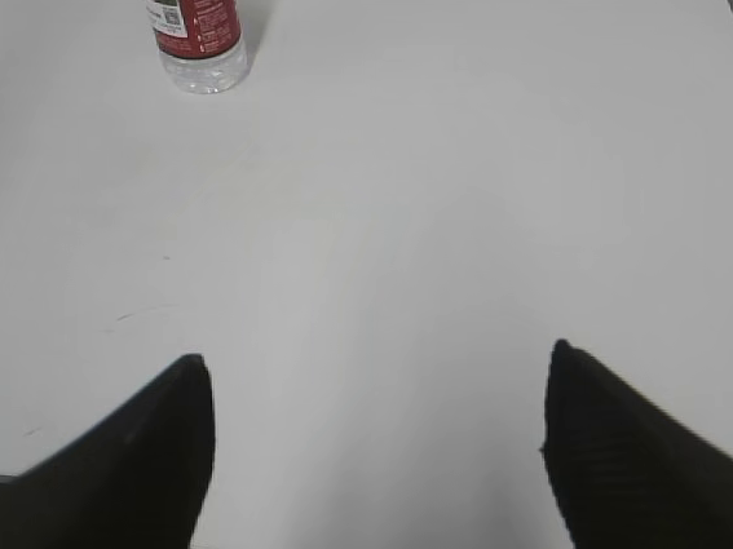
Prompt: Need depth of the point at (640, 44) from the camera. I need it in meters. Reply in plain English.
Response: The range from the camera to the point at (640, 44) is 0.55 meters.

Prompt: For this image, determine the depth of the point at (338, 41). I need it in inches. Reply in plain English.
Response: In camera coordinates, the point at (338, 41) has a depth of 22 inches.

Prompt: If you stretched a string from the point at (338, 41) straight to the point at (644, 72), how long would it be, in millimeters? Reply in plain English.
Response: The vector from the point at (338, 41) to the point at (644, 72) has a length of 262 millimeters.

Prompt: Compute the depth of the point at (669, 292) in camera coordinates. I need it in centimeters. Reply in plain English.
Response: The range from the camera to the point at (669, 292) is 40 centimeters.

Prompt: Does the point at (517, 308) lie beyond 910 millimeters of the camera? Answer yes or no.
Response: no

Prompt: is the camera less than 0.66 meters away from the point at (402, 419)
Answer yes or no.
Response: yes

